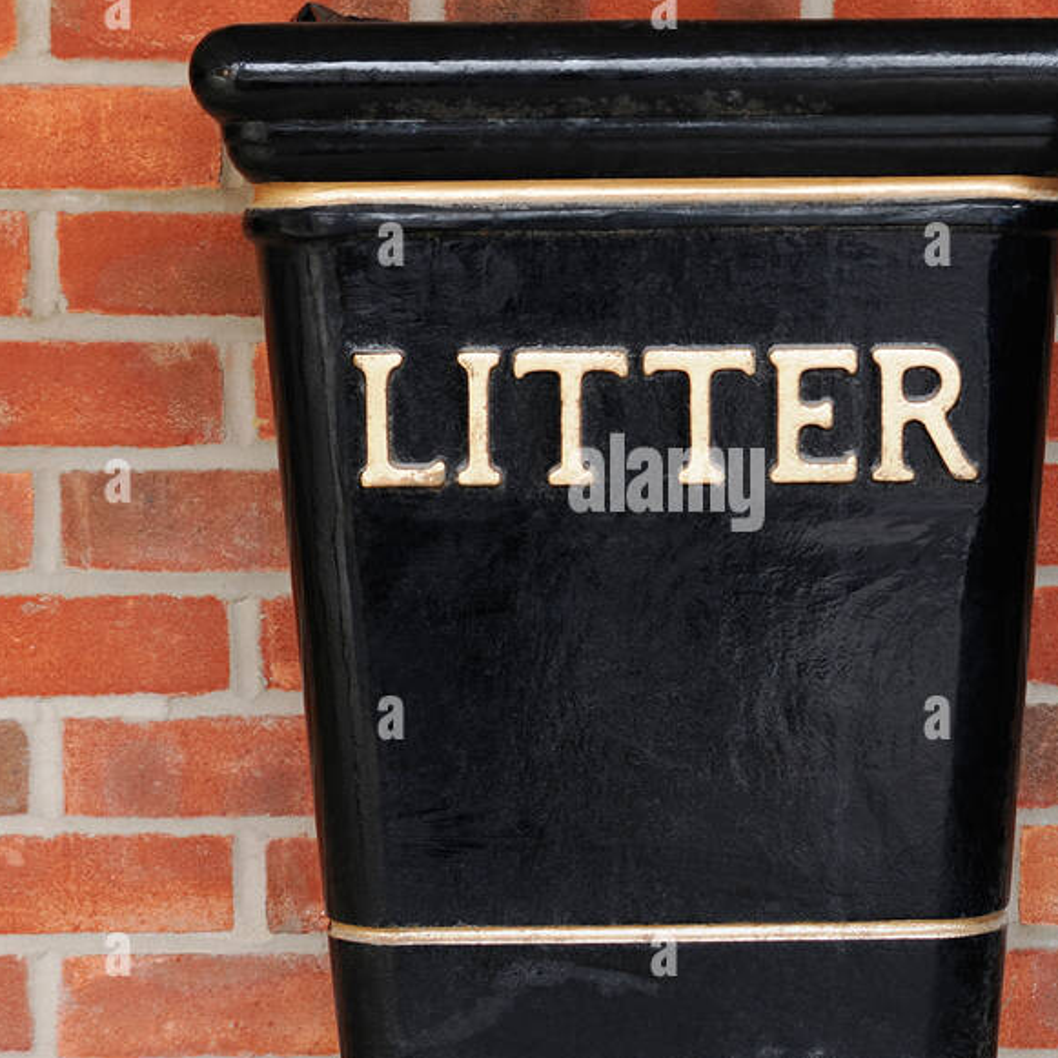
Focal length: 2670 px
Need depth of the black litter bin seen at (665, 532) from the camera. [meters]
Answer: The camera is 1.472 m from the black litter bin seen at (665, 532).
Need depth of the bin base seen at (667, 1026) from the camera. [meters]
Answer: The camera is 1.500 m from the bin base seen at (667, 1026).
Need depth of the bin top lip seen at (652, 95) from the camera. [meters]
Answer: The camera is 1.439 m from the bin top lip seen at (652, 95).
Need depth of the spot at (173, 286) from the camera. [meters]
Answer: The camera is 1.663 m from the spot at (173, 286).
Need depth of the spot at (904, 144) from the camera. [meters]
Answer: The camera is 1.446 m from the spot at (904, 144).
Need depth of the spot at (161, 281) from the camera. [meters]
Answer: The camera is 1.662 m from the spot at (161, 281).
